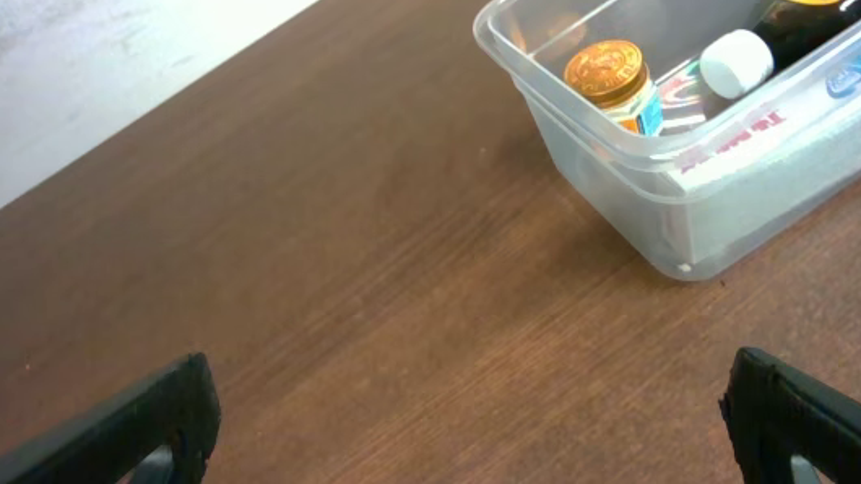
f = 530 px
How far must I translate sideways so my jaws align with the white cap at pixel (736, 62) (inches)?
5.1 right
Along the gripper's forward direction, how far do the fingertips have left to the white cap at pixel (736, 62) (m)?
0.191
